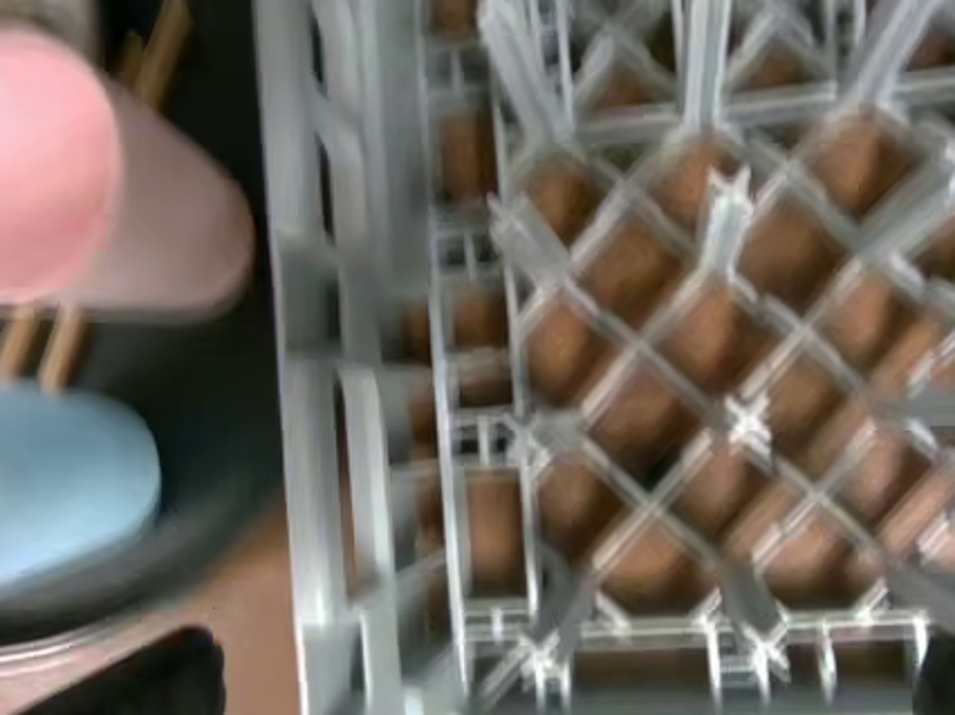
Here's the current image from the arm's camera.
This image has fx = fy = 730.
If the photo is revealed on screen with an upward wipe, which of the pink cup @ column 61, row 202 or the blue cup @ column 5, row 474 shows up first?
The blue cup
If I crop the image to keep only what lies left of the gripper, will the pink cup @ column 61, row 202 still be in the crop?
Yes
